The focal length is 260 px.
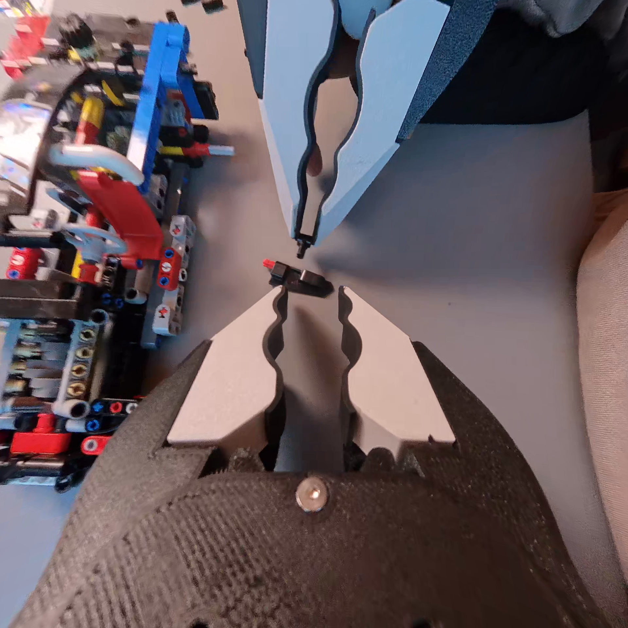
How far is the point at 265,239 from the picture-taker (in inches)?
6.73

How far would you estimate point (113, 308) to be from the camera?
0.405 ft

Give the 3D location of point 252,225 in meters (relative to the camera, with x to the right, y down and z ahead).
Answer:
(-0.041, -0.058, 0.173)

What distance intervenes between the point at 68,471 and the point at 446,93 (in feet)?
0.980

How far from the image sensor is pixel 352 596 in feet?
0.128

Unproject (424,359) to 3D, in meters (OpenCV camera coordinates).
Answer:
(0.036, 0.015, 0.087)

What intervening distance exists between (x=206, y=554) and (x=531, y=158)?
27.0 centimetres

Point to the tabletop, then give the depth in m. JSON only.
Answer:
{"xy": [459, 271], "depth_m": 0.169}

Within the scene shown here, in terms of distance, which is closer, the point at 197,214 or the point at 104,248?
the point at 104,248

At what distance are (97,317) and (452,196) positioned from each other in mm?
219

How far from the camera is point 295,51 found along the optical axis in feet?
0.333

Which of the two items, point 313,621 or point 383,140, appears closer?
point 313,621

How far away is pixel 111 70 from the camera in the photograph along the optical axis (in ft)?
0.421

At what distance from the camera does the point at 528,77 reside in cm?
17.7

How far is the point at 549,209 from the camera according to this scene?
179 mm

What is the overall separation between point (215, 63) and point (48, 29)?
97mm

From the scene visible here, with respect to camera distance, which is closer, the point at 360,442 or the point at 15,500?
the point at 360,442

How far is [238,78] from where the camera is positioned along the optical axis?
19.7 cm
